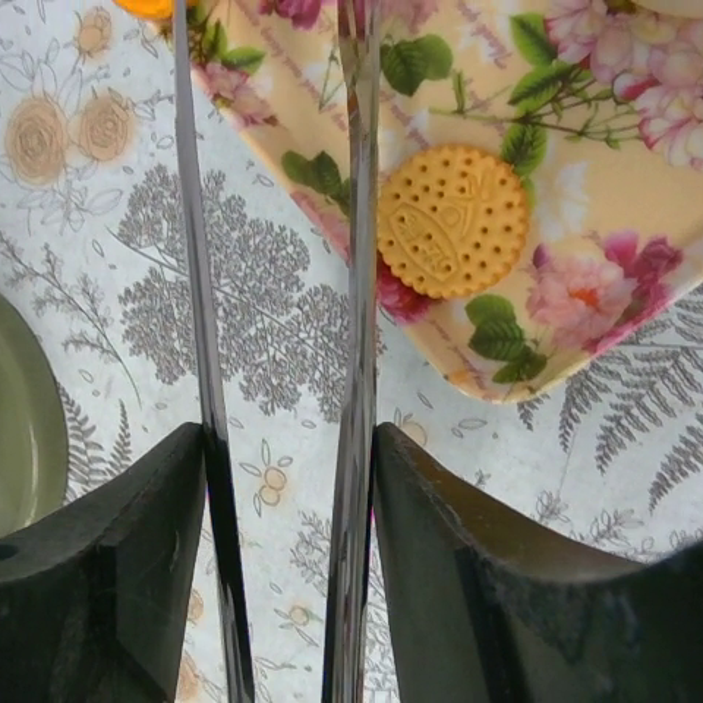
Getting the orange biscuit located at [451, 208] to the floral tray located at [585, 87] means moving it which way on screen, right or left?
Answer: Right
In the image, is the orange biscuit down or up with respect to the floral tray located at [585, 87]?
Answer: Down
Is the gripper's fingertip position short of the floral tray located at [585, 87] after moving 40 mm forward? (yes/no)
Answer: Yes
